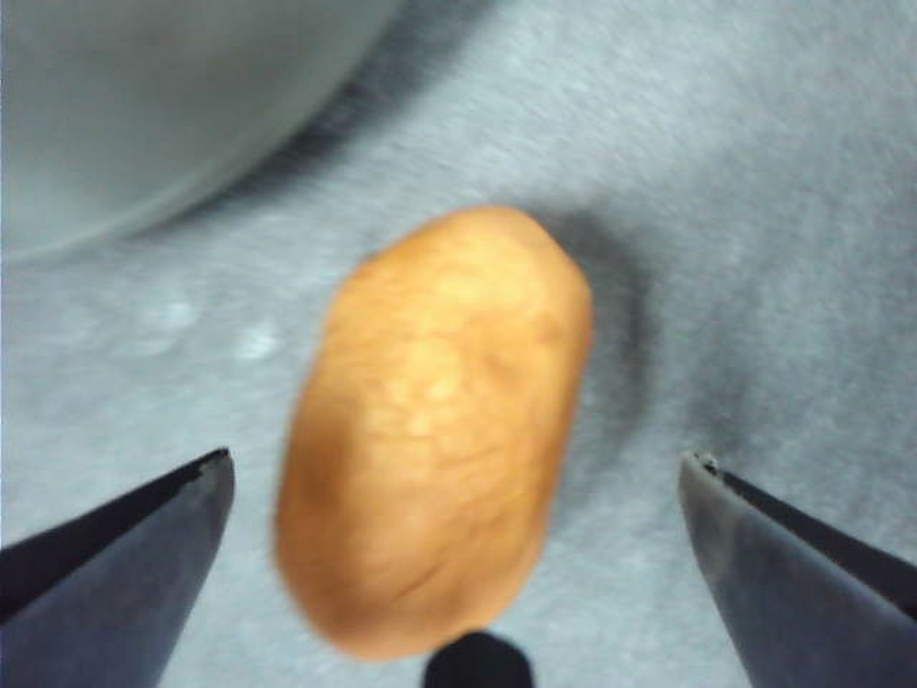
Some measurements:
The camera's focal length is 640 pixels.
- Robot, how far are your fingertips from the potato? (in centimetres) A rough figure will do. Spell it out.
- three centimetres
